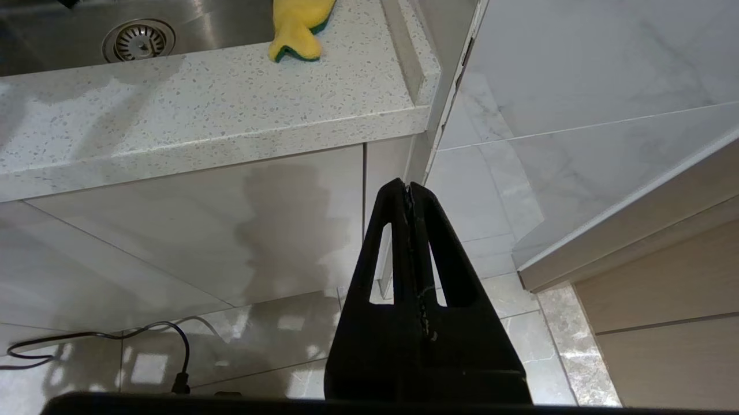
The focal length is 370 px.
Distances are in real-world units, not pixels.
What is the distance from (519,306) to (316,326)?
0.539 metres

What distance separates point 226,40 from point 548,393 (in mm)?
1063

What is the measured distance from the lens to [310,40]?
308 mm

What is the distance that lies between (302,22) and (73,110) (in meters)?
0.198

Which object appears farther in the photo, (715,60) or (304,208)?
(304,208)

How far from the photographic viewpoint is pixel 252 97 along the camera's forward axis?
0.302 meters

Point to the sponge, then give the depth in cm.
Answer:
[297, 29], 31.0 cm

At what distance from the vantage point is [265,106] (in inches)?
11.75

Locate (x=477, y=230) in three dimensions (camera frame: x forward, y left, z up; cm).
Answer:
(61.1, -17.2, -3.9)

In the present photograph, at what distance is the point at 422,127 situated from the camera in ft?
1.060

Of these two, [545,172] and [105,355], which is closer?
[545,172]

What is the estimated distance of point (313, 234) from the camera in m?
0.544

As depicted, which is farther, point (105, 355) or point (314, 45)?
point (105, 355)

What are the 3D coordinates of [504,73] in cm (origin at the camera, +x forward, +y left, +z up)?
(25.5, -9.0, 9.1)

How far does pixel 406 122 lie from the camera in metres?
0.313

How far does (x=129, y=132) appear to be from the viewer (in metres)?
0.289

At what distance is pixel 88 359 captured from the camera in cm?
85.9

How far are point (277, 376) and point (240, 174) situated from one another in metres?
0.687
